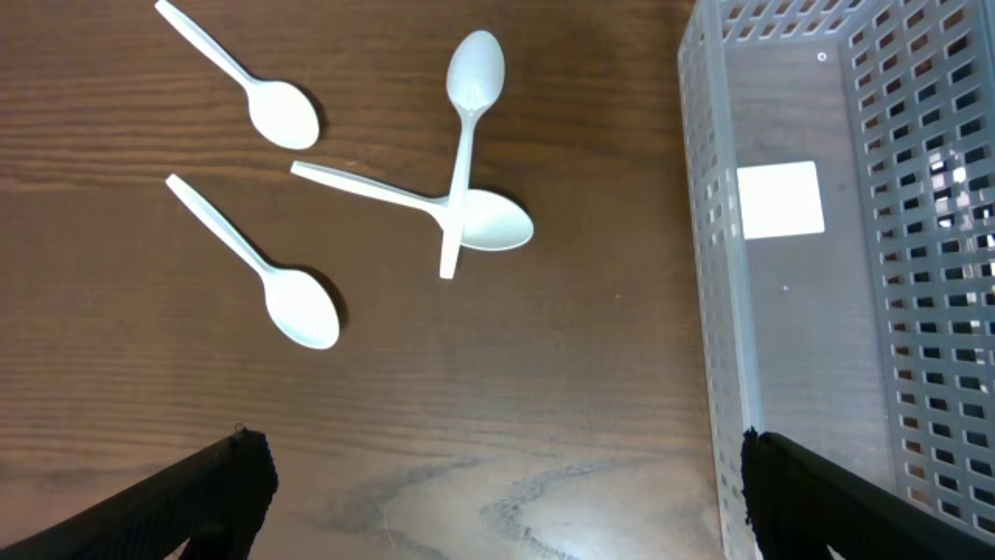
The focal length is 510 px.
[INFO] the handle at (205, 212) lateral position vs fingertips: 198 mm to the left
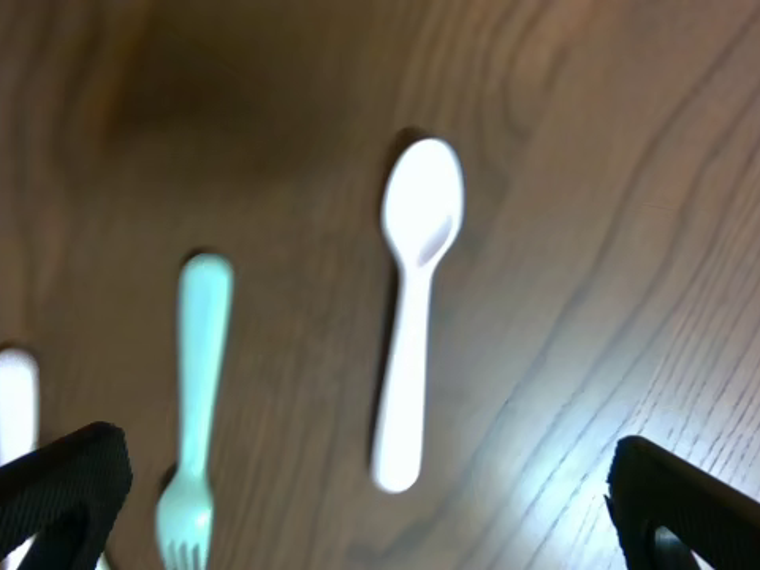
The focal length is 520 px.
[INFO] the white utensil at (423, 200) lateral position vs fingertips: 25 mm to the right
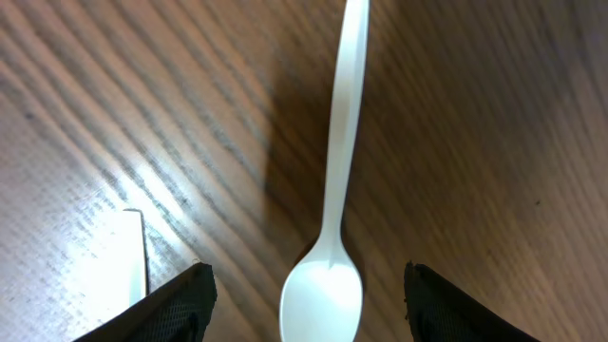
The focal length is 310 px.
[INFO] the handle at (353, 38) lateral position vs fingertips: 20 mm to the right
